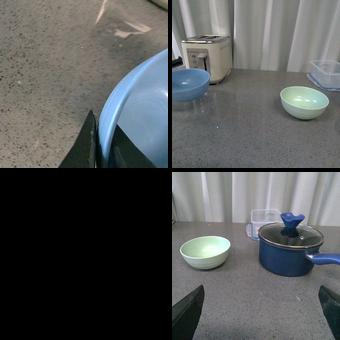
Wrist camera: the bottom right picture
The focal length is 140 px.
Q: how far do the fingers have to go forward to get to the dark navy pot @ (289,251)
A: approximately 20.1 centimetres
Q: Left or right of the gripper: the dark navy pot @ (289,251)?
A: right
